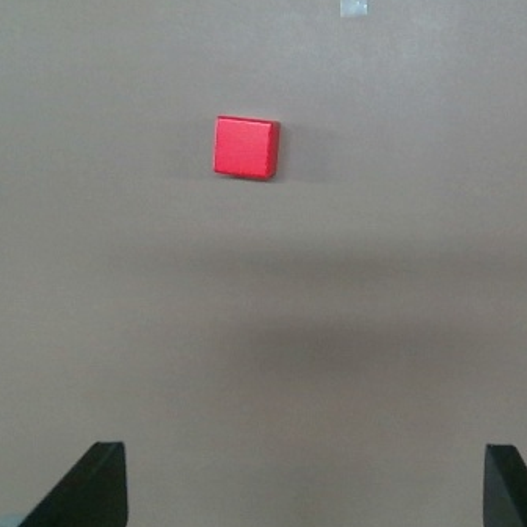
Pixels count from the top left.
Only counting the approach direction, the red block is forward of the fingertip plane by 36.4 cm.
The side-to-side move that centers the gripper on the red block is 7.3 cm to the left.
Measured in the wrist cam image, the red block's vertical distance from the end effector's aim line is 9.9 cm up.
